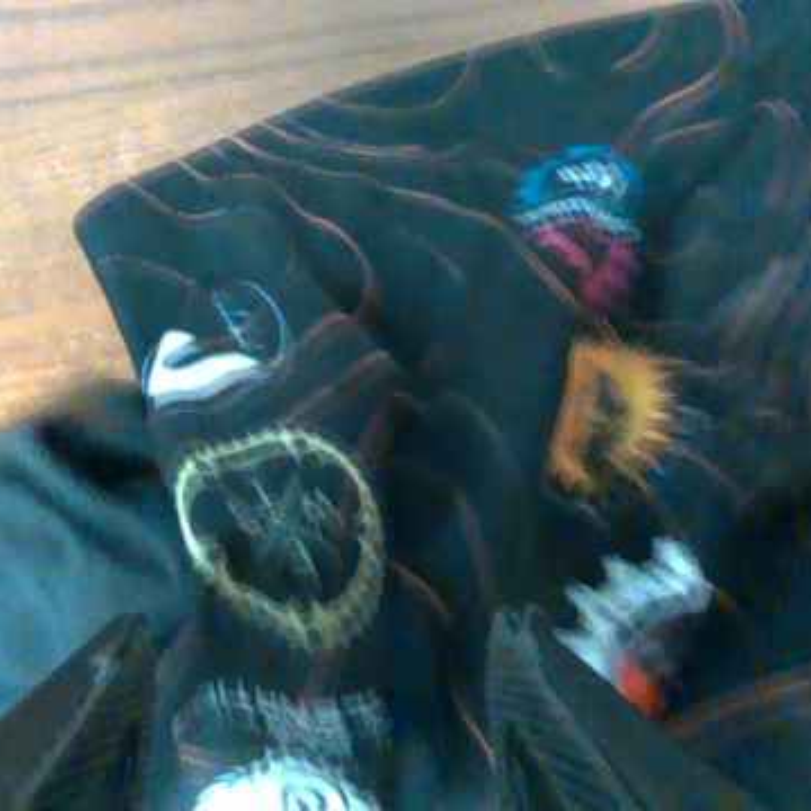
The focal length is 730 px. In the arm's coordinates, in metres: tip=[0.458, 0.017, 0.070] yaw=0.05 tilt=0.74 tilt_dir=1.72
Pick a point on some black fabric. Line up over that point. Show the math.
Black fabric: at (710, 188)
Going straight down, the gripper lands at: (346, 654)
Offset right in the image ≈ 0.099 m
Offset up in the image ≈ 0.120 m
Image right, in the arm's axes = (cos(yaw), sin(yaw)) = (cos(0.05), sin(0.05)) = (0.999, 0.050)
Image up, in the arm's axes = (-sin(yaw), cos(yaw)) = (-0.050, 0.999)
Move = offset right * image right + offset up * image up = 0.099 * (0.999, 0.050) + 0.120 * (-0.050, 0.999) = (0.093, 0.125) m
New position = tip + move = (0.458, 0.017) + (0.093, 0.125) = (0.551, 0.142) m
Distance to move = sqrt(0.093^2 + 0.125^2) = 0.156 m
Lined up before moving (within 0.02 m)? 0.156 >= 0.02, so no
